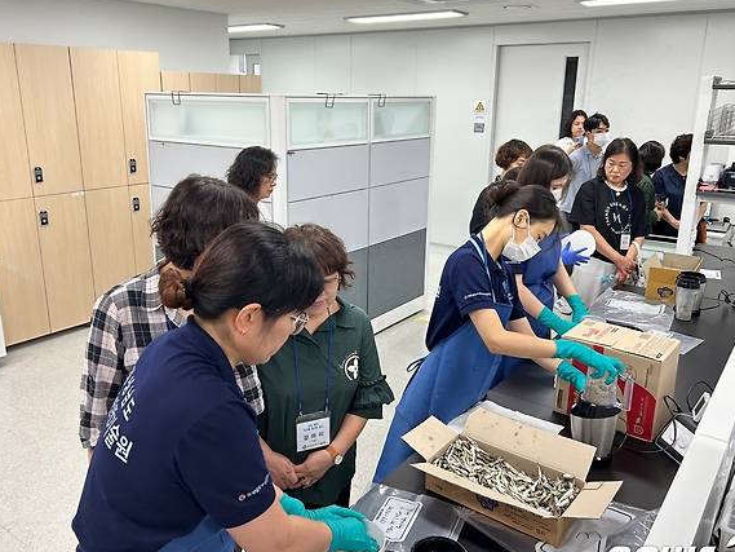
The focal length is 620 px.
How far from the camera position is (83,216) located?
188 inches

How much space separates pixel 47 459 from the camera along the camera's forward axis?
3159 millimetres

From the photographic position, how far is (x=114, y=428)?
109cm

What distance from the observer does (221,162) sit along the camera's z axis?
3.86 meters

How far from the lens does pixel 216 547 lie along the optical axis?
1237 millimetres

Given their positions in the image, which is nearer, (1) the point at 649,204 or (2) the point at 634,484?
(2) the point at 634,484

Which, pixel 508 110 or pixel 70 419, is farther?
pixel 508 110

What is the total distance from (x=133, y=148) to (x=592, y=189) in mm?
3536

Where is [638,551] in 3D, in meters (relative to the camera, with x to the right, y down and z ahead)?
(0.29, 0.29, 0.66)

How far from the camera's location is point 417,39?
7.42 metres

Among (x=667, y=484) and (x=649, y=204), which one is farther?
(x=649, y=204)

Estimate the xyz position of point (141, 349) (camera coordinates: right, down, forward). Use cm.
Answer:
(-56, 18, 154)

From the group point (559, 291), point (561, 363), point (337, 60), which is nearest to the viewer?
point (561, 363)

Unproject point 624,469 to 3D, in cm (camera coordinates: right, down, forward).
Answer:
(66, 50, 161)

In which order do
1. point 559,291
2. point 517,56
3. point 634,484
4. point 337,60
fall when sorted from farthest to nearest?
point 337,60, point 517,56, point 559,291, point 634,484

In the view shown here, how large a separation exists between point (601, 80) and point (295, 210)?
4.13 meters

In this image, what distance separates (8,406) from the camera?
3696 mm

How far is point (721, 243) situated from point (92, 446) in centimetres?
428

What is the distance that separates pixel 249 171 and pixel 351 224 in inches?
57.4

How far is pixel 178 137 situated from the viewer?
4160 mm

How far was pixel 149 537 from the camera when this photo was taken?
108 centimetres

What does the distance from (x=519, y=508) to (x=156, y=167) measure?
3.73 metres

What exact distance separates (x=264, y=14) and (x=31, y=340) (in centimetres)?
377
